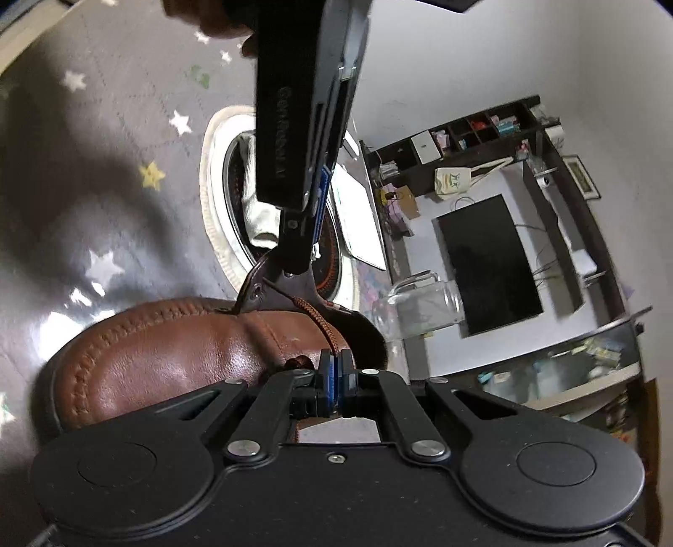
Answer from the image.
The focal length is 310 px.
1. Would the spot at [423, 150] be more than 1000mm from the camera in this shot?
Yes
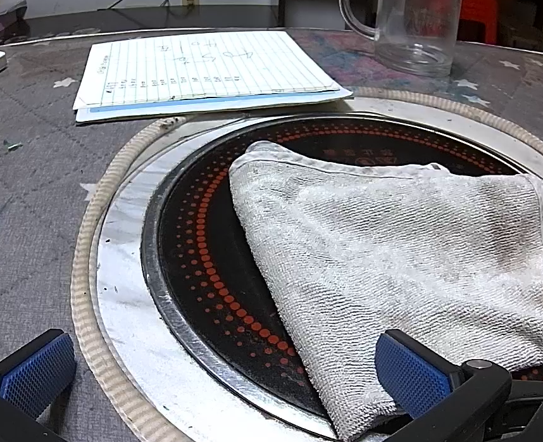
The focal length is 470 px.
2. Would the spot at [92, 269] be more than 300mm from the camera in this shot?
No
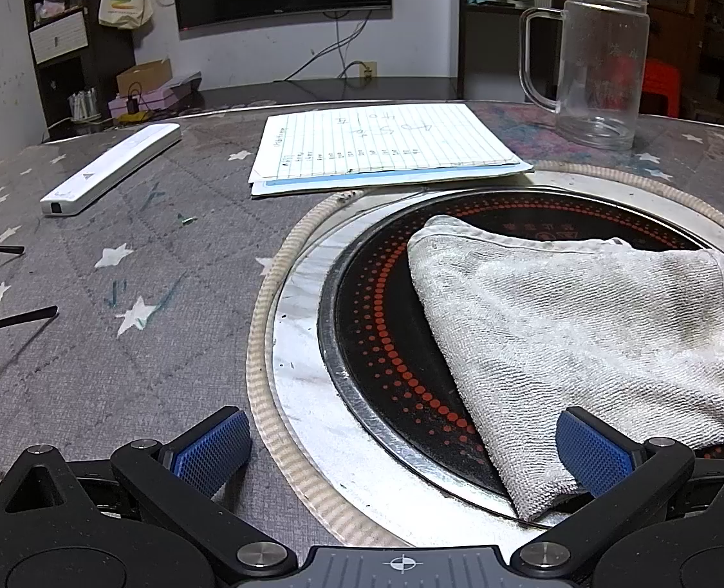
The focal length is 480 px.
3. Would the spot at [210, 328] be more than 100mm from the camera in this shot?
Yes
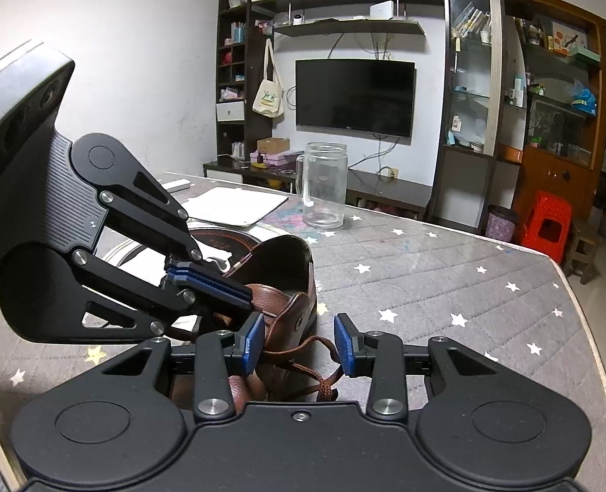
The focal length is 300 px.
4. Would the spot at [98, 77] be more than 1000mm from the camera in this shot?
Yes
